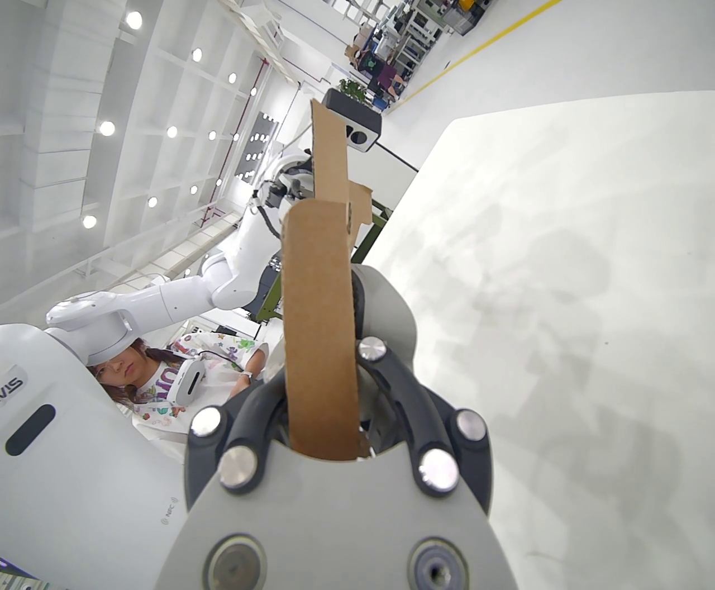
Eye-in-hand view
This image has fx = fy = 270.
How far are the point at (130, 513) and the carton at (319, 334) from each other?
Answer: 51.2 cm
How far are the point at (82, 128) and the point at (585, 522) from each other?
Answer: 567.0 cm
How far are the point at (98, 184) and the point at (585, 210) from each other?
Answer: 614.2 cm
